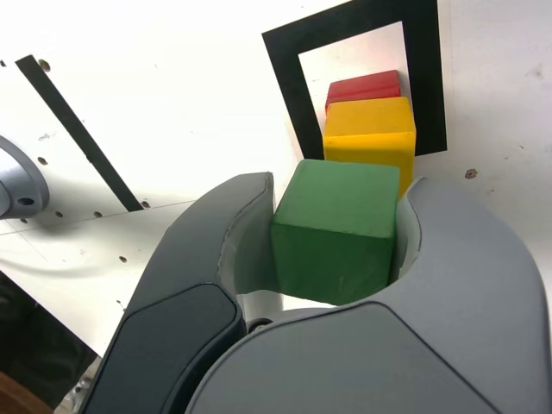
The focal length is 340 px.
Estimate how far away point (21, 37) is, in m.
0.24
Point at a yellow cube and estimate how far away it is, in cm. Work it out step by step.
Location: (373, 131)
Opposite edges: (323, 146), (414, 146)
Size in the image = 414 − 323 = 91 px
Physical size ≈ 3.9 cm
Depth = focal length × physical size ÷ size in the image = 340 × 3.9 ÷ 91 = 14.6 cm
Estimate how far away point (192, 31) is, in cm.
21.3
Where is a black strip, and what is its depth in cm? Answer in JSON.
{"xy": [28, 65], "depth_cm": 25.3}
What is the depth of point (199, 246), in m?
0.09
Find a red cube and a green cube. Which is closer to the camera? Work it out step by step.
Red cube: at (378, 85), depth ≈ 18.9 cm
Green cube: at (332, 228), depth ≈ 10.2 cm
Comparison: 10.2 < 18.9
Closer to the camera: green cube
